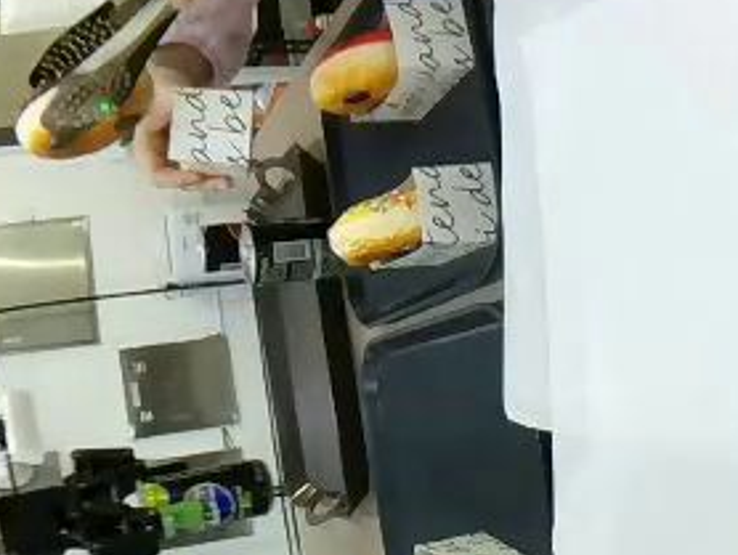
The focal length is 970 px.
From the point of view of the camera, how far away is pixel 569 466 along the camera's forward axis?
1.709 ft

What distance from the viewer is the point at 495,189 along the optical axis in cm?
58.3

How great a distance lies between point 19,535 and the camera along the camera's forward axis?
69.8cm

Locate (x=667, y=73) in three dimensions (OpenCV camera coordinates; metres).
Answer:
(0.131, -0.094, 0.414)

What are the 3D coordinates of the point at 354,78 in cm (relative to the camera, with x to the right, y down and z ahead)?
(-1.0, -13.3, 63.8)

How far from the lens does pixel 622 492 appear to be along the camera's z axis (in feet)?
1.572

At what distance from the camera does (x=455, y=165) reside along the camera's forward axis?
1.961 ft

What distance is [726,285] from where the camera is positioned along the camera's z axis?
15.34 inches

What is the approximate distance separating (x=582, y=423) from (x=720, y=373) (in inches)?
4.49

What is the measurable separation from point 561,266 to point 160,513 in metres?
0.409

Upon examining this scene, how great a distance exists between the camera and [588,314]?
18.97 inches

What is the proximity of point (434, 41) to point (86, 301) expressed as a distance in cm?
272.3

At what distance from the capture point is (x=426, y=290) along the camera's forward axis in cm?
70.3

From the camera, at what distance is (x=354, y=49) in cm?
64.9

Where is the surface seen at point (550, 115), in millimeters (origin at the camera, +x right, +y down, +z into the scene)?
(95, -87, 503)
